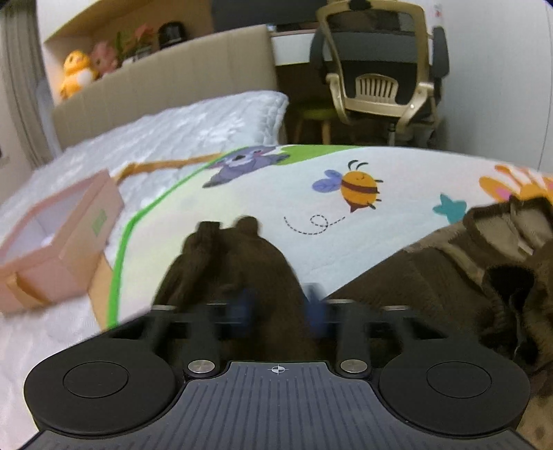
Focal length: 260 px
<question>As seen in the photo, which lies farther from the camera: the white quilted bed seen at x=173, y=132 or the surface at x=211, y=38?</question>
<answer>The surface at x=211, y=38</answer>
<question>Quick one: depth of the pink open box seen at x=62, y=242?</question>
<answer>About 0.198m</answer>
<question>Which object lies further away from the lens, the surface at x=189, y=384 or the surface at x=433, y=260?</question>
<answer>The surface at x=433, y=260</answer>
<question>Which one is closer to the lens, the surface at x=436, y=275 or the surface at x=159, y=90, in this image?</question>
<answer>The surface at x=436, y=275</answer>
